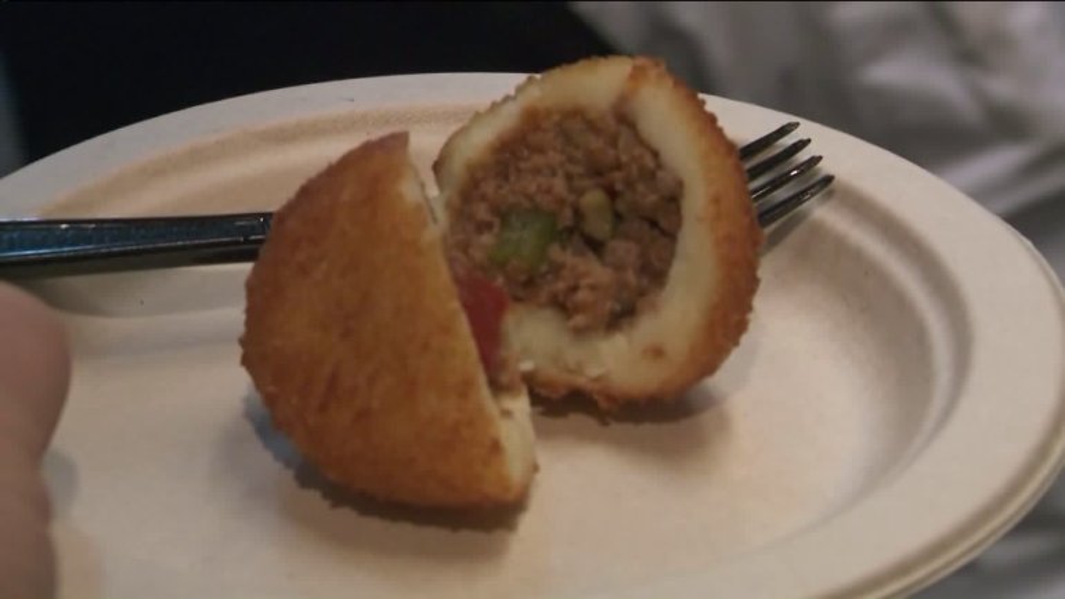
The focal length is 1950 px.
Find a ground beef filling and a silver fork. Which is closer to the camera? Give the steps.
Ground beef filling: at (571, 216), depth ≈ 36.8 cm
Silver fork: at (782, 177), depth ≈ 41.1 cm
Comparison: 36.8 < 41.1
Closer to the camera: ground beef filling
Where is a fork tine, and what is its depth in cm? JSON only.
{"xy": [793, 201], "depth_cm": 41.0}
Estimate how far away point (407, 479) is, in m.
0.329
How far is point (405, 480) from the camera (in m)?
0.329
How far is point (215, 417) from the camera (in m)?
0.369
